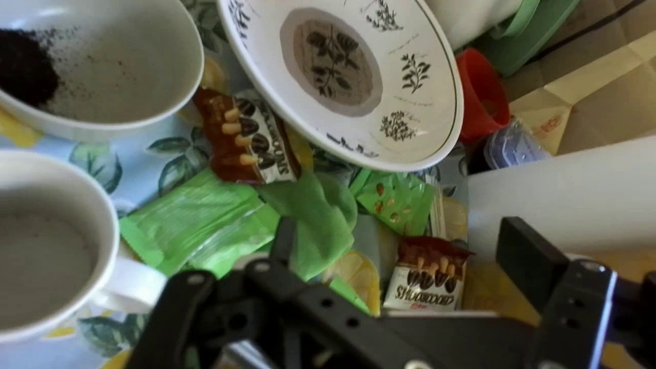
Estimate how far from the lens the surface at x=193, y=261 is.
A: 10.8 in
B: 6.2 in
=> A
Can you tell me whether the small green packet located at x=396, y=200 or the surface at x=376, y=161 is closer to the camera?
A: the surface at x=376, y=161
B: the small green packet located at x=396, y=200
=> A
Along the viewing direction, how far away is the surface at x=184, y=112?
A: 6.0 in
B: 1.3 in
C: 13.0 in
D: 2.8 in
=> C
